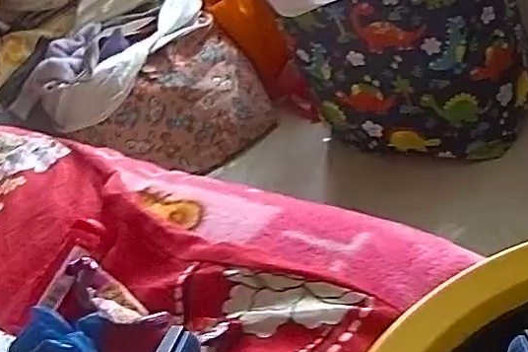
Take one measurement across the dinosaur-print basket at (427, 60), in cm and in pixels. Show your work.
True size: about 49.5 cm
Opposite edges: (328, 123), (518, 13)
Size in pixels = sqrt((518 - 328)^2 + (123 - 13)^2) = 220 px
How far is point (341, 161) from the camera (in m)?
1.44
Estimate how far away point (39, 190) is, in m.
0.48
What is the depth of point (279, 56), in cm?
173.8
